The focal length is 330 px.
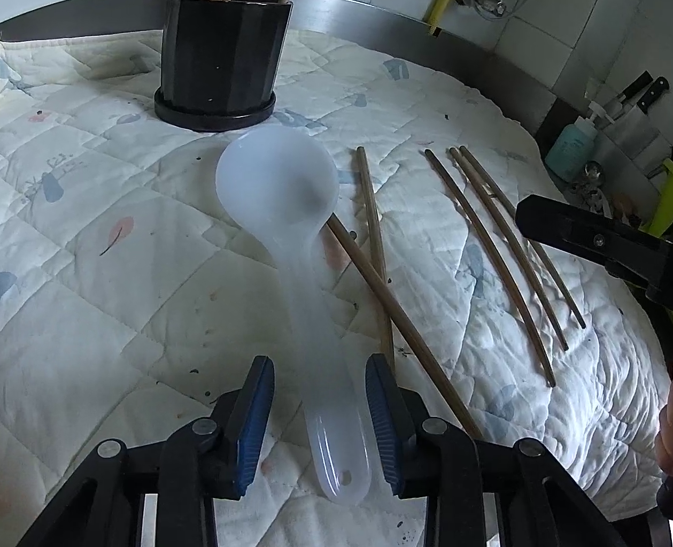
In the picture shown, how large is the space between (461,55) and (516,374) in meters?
0.583

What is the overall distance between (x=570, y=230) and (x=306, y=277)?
126mm

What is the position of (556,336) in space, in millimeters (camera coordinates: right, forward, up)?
(162, 199, -45)

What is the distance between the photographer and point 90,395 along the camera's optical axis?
0.331 ft

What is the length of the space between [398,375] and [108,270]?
15.4 cm

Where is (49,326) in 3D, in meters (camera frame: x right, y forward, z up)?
(-0.134, 0.109, -0.025)

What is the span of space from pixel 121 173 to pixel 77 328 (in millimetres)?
116

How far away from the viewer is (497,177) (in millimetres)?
331

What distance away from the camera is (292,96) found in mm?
314

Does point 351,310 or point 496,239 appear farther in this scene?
point 496,239

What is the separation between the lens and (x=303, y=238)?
0.181 m

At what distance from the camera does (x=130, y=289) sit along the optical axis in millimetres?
136

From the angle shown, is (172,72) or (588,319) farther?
(588,319)

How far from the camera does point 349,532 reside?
10.1cm

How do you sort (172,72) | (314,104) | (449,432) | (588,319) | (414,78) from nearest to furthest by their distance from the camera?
(449,432), (172,72), (588,319), (314,104), (414,78)

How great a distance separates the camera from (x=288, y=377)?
5.33 inches

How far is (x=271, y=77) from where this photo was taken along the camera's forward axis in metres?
0.242

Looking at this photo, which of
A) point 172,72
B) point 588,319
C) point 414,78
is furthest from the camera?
point 414,78

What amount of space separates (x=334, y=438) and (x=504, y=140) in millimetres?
480

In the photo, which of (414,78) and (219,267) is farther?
(414,78)

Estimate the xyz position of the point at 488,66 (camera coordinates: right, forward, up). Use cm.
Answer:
(32.3, 53.3, 43.2)

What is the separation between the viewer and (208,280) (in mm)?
153

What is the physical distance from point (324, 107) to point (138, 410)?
1.040ft
